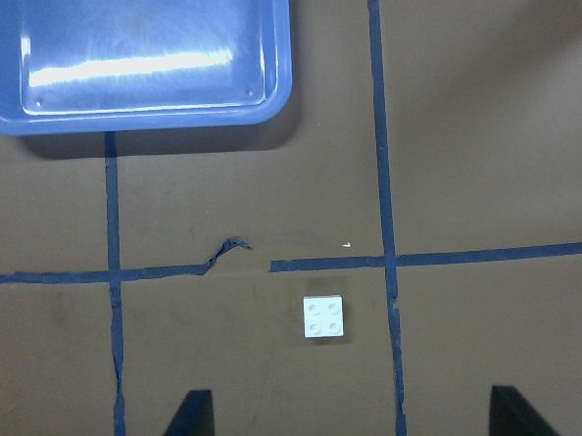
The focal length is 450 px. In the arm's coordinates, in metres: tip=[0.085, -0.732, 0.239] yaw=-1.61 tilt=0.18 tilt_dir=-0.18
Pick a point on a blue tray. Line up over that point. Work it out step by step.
Blue tray: at (90, 66)
Spot straight below the gripper: (326, 327)
Gap right in the image ≈ -0.203 m
Gap up in the image ≈ 0.231 m
Image right, in the arm's axes = (cos(yaw), sin(yaw)) = (cos(-1.61), sin(-1.61)) = (-0.039, -0.999)
Image up, in the arm's axes = (-sin(yaw), cos(yaw)) = (0.999, -0.039)
Move = gap right * image right + gap up * image up = -0.203 * (-0.039, -0.999) + 0.231 * (0.999, -0.039) = (0.239, 0.194) m
New position = tip + move = (0.085, -0.732) + (0.239, 0.194) = (0.324, -0.538) m
Distance to move = sqrt(0.239^2 + 0.194^2) = 0.308 m
Lined up to begin with (within 0.02 m)? 0.308 >= 0.02, so no
